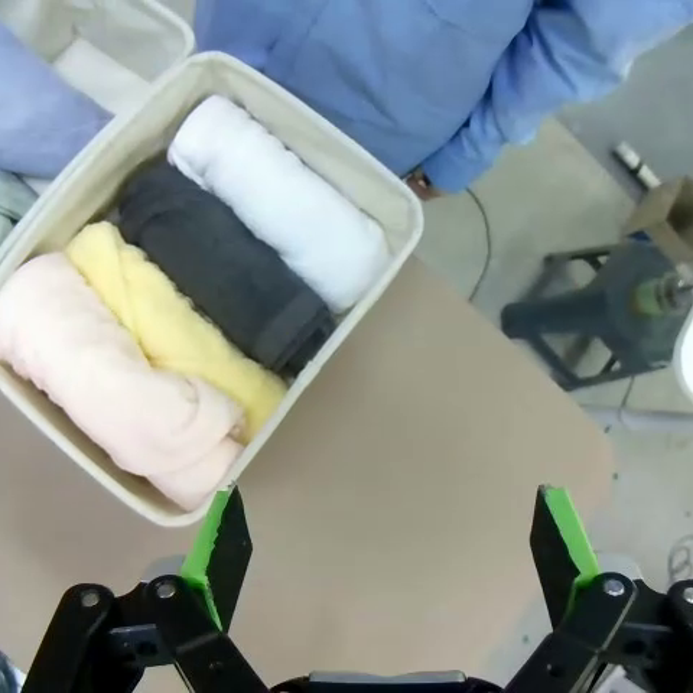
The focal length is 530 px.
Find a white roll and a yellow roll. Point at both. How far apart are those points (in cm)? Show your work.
White roll: at (277, 199), depth: about 38.8 cm
Yellow roll: at (175, 329), depth: about 37.0 cm
Gap across the image: about 12.5 cm
Depth gap = 38.8 - 37.0 = 1.8 cm
Distance = sqrt(gap across the image^2 + depth gap^2) = sqrt(12.5^2 + 1.8^2) = 12.6 cm
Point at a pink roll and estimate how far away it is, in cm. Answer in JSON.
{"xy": [104, 381], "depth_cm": 30.4}
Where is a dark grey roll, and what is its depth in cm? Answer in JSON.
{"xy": [220, 270], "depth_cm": 37.7}
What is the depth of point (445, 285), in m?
0.504
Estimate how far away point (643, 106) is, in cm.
171.3
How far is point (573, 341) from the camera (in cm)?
157.5
